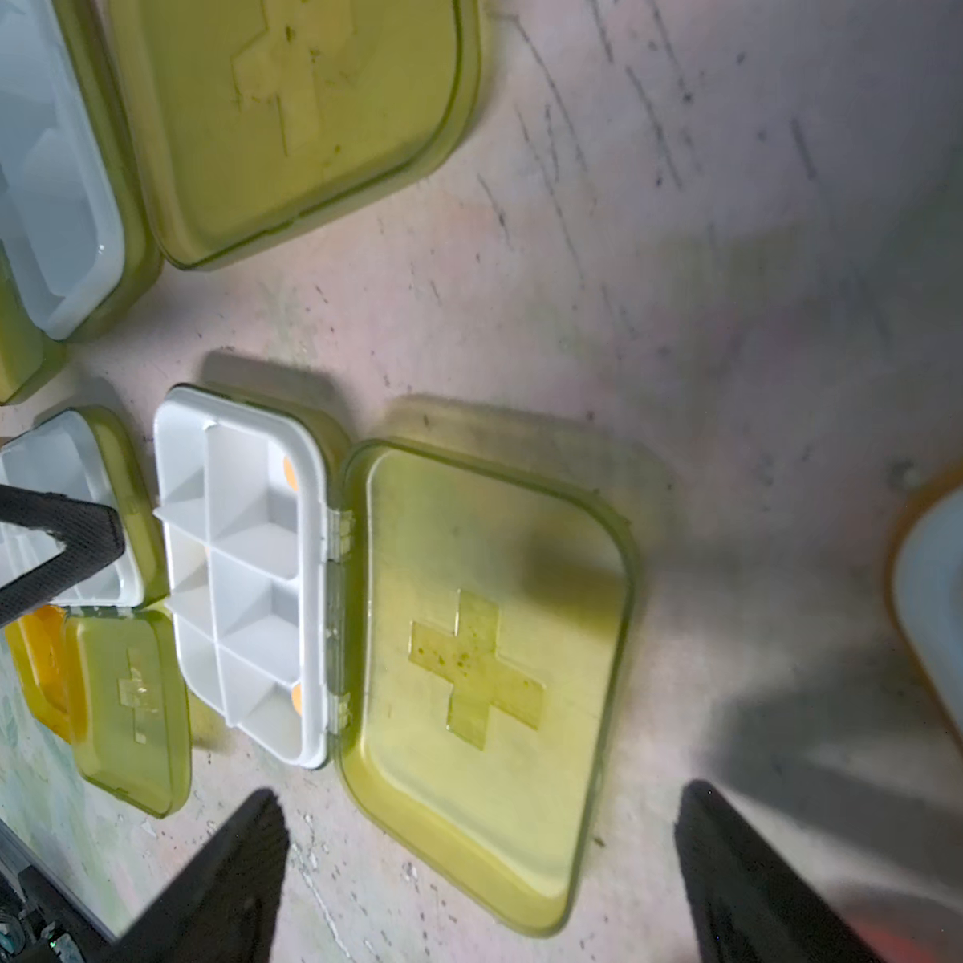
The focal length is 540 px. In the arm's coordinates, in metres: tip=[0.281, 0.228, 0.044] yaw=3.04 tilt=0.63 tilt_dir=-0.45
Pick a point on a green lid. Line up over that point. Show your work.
Green lid: at (297, 105)
Where the gripper would land: (546, 709)
Error right in the picture ~ -0.064 m
Error up in the picture ~ 0.120 m
Picture right, in the arm's axes = (cos(yaw), sin(yaw)) = (cos(3.04), sin(3.04)) = (-0.995, 0.101)
Picture up, in the arm's axes = (-sin(yaw), cos(yaw)) = (-0.101, -0.995)
Move = error right * picture right + error up * picture up = -0.064 * (-0.995, 0.101) + 0.120 * (-0.101, -0.995) = (0.052, -0.126) m
Target = tip + move = (0.281, 0.228) + (0.052, -0.126) = (0.333, 0.102) m
Distance to move = sqrt(0.052**2 + (-0.126)**2) = 0.136 m
Already lined up (within 0.02 m)? 0.136 >= 0.02, so no
